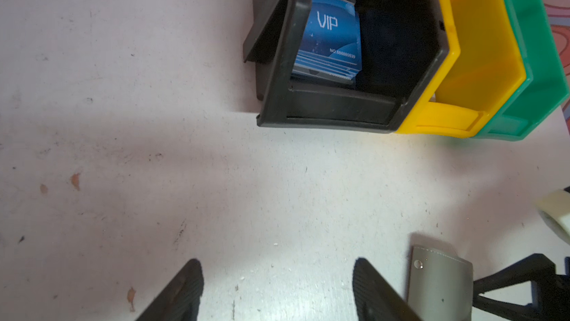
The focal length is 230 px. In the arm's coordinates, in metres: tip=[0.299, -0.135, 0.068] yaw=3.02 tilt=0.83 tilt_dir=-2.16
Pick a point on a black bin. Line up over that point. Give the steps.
Black bin: at (396, 6)
Where the gripper would land: (234, 251)
Offset right in the image ≈ 0.112 m
Offset up in the image ≈ 0.173 m
Image right, in the arm's axes = (cos(yaw), sin(yaw)) = (cos(3.02), sin(3.02)) = (-0.993, 0.121)
Image up, in the arm's axes = (-sin(yaw), cos(yaw)) = (-0.121, -0.993)
Move = offset right × image right + offset up × image up = 0.112 × (-0.993, 0.121) + 0.173 × (-0.121, -0.993) = (-0.132, -0.158) m
New position = tip + move = (0.299, -0.135) + (-0.132, -0.158) = (0.167, -0.293) m
Length of the move = √((-0.132)² + (-0.158)²) = 0.206 m
Already lined up (within 0.02 m)? 0.206 ≥ 0.02, so no
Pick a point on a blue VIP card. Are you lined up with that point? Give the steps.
Blue VIP card: at (328, 58)
Where the gripper would land: (234, 251)
Offset right in the image ≈ 0.067 m
Offset up in the image ≈ 0.134 m
Image right, in the arm's axes = (cos(yaw), sin(yaw)) = (cos(3.02), sin(3.02)) = (-0.993, 0.121)
Image up, in the arm's axes = (-sin(yaw), cos(yaw)) = (-0.121, -0.993)
Move = offset right × image right + offset up × image up = 0.067 × (-0.993, 0.121) + 0.134 × (-0.121, -0.993) = (-0.083, -0.125) m
New position = tip + move = (0.299, -0.135) + (-0.083, -0.125) = (0.216, -0.260) m
Length of the move = √((-0.083)² + (-0.125)²) = 0.150 m
Lined up (within 0.02 m)? 0.150 ≥ 0.02, so no
